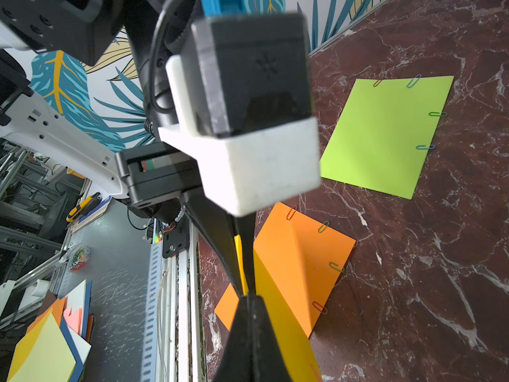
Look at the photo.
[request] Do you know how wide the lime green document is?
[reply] 15 cm
